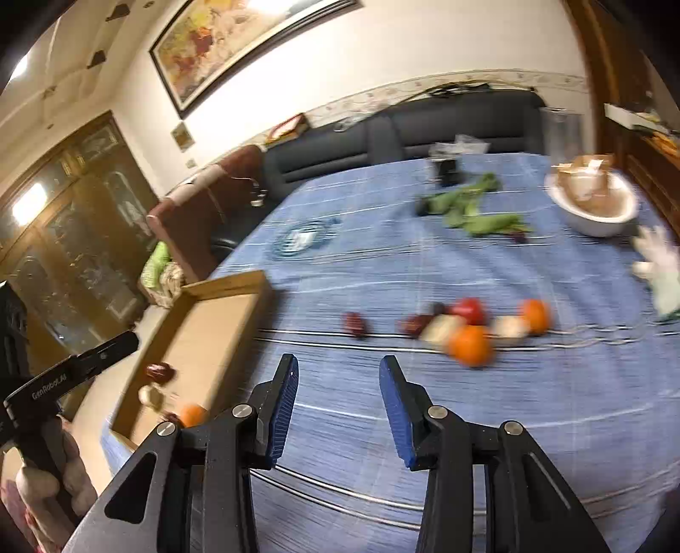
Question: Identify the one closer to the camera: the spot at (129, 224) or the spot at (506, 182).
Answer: The spot at (506, 182)

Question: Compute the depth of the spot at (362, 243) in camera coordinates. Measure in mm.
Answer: Approx. 403mm

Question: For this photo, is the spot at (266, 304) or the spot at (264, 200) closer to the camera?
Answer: The spot at (266, 304)

